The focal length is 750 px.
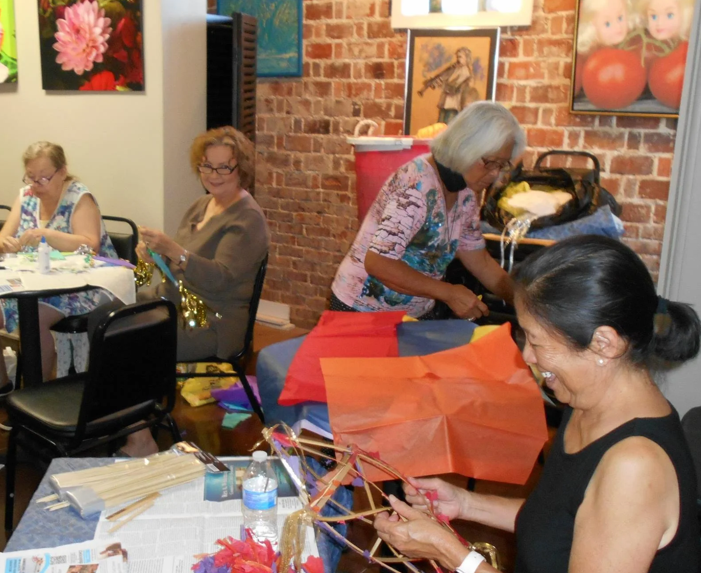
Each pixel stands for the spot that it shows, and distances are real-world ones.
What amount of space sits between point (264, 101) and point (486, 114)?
9.47ft

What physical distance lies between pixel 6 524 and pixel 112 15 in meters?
2.66

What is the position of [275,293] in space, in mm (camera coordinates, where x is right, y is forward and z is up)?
(-529, 5241, -47)

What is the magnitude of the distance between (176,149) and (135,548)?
2994mm

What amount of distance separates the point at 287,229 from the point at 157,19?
5.48ft

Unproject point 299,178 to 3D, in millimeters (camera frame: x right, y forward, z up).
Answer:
(-335, 4929, 701)

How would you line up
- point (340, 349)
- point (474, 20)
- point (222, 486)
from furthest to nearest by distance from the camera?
point (474, 20)
point (340, 349)
point (222, 486)

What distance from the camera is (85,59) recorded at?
4105 millimetres

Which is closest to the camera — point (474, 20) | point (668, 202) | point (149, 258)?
point (668, 202)

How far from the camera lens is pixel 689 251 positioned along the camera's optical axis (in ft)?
7.82

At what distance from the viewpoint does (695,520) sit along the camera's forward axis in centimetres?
118

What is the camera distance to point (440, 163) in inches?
94.3

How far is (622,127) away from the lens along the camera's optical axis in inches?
149

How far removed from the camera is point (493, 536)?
104 inches

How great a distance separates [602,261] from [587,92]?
2899 millimetres

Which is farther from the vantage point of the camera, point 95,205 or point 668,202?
point 95,205

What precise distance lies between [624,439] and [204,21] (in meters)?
3.60

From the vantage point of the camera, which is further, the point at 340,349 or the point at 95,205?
the point at 95,205

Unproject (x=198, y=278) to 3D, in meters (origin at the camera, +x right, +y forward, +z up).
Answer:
(-0.62, 3.06, 0.03)

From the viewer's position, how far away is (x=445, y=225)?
248cm

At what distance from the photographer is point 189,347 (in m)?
3.02

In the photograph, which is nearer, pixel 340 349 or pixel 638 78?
pixel 340 349

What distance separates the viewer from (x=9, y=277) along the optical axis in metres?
2.86
